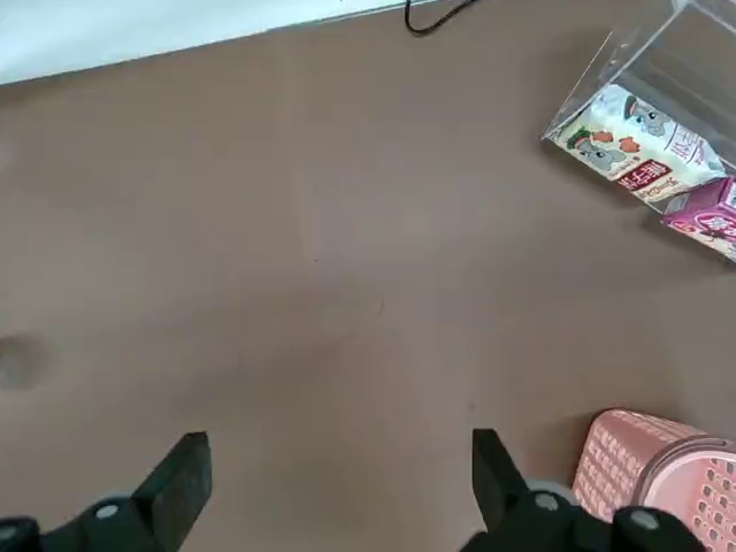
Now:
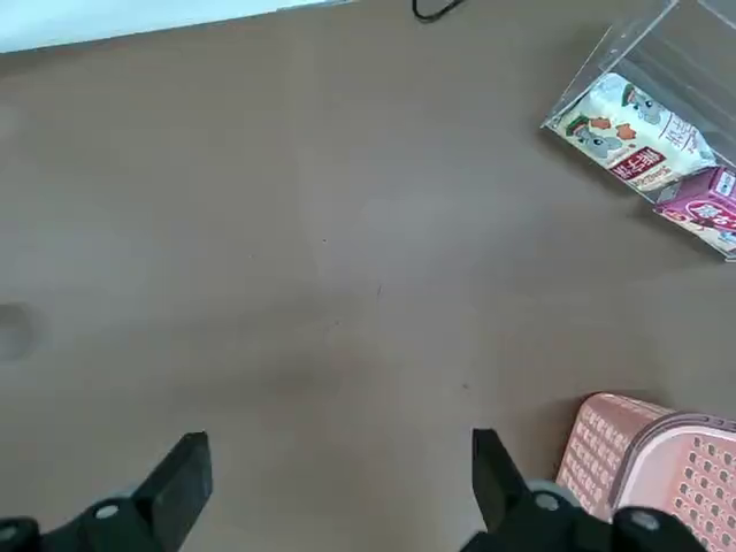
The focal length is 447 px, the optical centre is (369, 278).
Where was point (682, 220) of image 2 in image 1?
[691, 231]
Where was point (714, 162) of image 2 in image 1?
[723, 173]
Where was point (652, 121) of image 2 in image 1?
[656, 133]
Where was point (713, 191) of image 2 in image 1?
[723, 203]
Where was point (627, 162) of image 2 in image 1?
[631, 174]
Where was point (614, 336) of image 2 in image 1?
[624, 351]
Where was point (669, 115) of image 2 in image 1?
[674, 127]
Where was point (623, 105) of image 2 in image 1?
[626, 118]
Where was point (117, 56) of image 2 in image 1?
[111, 83]
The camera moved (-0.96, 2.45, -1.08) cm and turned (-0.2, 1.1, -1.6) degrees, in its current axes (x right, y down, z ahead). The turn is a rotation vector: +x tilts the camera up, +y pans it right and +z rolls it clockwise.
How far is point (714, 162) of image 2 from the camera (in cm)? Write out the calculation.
Match in image 1: (723, 173)
Lens distortion: small
With the camera's turn undone = (723, 173) rotated by (0.2, -1.1, 1.6) degrees = (712, 183)
Parallax in y = 183 - 162 = 21 px
Pixels from centre = 183 - 278 = -95 px
Depth = (focal length * move down - pixels from centre * move ahead) / parallax = (447 * 2.45 - (-95) * (-1.08)) / 21 = (1095.15 - 102.6) / 21 = 992.55 / 21 = 47.3 cm
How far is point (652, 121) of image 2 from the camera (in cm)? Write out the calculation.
Match in image 1: (656, 133)
Lens distortion: small
With the camera's turn undone = (656, 133) rotated by (0.2, -1.1, 1.6) degrees = (648, 141)
Parallax in y = 141 - 121 = 20 px
Pixels from centre = 141 - 278 = -137 px
Depth = (focal length * move down - pixels from centre * move ahead) / parallax = (447 * 2.45 - (-137) * (-1.08)) / 20 = (1095.15 - 147.96) / 20 = 947.19 / 20 = 47.4 cm
